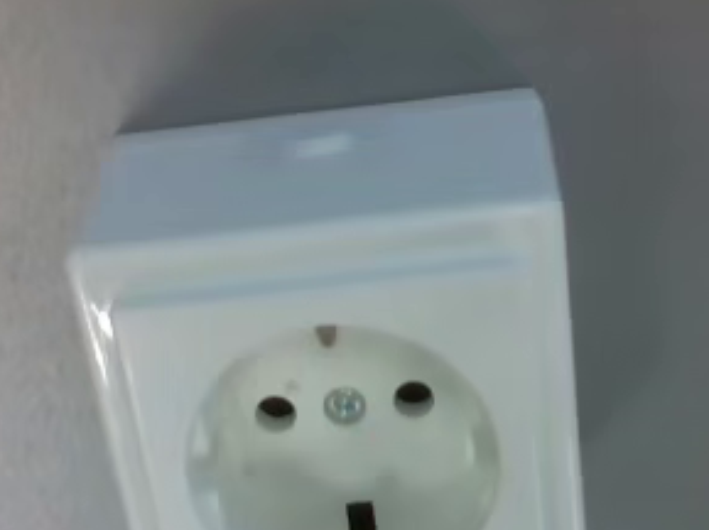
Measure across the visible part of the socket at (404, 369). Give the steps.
Actual span ≈ 5.7 cm
Edge pixels: (100, 400), (571, 353)
Apparent span = √((571 - 100)² + (400 - 353)²) = 473 px
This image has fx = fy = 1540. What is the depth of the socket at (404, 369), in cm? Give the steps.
Depth = focal length × actual span / apparent span = 1540 × 5.7 / 473 = 18.6 cm
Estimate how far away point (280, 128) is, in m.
0.207
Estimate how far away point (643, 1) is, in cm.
20.6
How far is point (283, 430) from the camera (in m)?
0.204
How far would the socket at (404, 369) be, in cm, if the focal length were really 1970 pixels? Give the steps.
Depth = focal length × actual span / apparent span = 1970 × 5.7 / 473 = 23.7 cm
